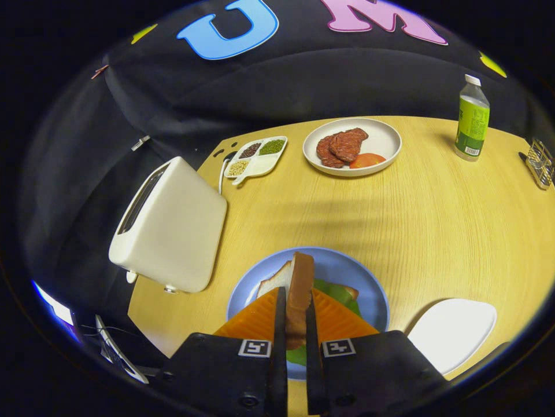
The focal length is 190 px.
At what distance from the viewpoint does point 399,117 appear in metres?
0.366

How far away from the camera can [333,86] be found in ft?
1.305

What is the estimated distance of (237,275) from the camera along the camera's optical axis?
27.2 centimetres

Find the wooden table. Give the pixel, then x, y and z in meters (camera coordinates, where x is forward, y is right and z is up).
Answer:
(442, 220), at (0.188, 0.227, -0.016)

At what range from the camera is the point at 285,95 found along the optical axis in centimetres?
47.2

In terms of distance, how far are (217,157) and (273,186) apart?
0.322 metres

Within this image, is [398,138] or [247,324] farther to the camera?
[398,138]

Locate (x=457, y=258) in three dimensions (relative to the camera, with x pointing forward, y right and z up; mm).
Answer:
(149, 224, -71)

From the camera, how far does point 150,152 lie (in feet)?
2.363

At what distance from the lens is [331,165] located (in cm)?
31.5

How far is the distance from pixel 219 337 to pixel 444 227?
28.2 cm

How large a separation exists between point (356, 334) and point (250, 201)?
0.319 meters

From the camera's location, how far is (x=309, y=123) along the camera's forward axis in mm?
490

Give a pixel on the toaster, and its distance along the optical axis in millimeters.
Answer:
(171, 226), 234 millimeters

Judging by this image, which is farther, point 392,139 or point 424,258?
point 392,139

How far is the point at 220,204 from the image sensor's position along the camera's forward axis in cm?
34.2

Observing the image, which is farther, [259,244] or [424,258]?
[259,244]

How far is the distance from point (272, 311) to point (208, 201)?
0.844 feet

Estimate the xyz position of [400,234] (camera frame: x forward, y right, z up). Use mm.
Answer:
(208, 160, -38)
